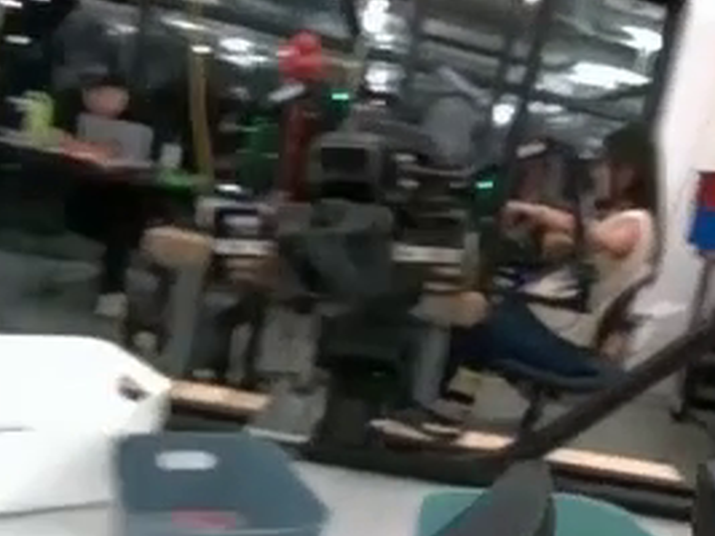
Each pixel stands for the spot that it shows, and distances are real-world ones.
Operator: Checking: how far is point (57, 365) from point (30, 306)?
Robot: about 297.2 centimetres
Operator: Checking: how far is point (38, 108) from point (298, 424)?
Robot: about 300.1 centimetres
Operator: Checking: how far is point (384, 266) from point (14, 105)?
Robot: about 323.5 centimetres
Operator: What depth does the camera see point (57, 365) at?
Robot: about 77.0 centimetres
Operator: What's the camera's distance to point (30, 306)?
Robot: about 358.4 centimetres
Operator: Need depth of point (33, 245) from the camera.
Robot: about 367.5 centimetres
